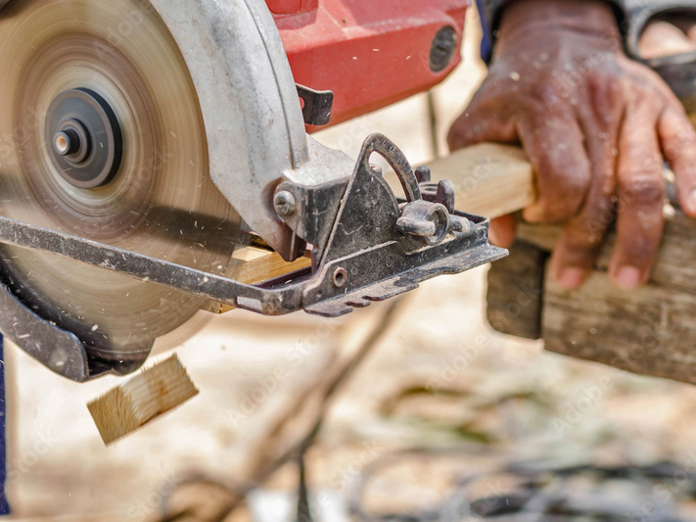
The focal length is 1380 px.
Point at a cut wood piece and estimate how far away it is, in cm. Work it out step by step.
Position in the image: (141, 399)
Edge pixels: (96, 425), (186, 373)
Span in the image = sqrt((186 - 96)^2 + (425 - 373)^2) = 104 px
True span: about 4.5 cm
Distance from the camera = focal length * true span / span in the image = 1380 * 4.5 / 104 = 59.7 cm
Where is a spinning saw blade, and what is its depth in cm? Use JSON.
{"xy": [86, 148], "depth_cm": 56.5}
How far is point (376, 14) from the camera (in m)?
0.621
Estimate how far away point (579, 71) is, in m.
0.765
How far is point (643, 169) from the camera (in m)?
0.740
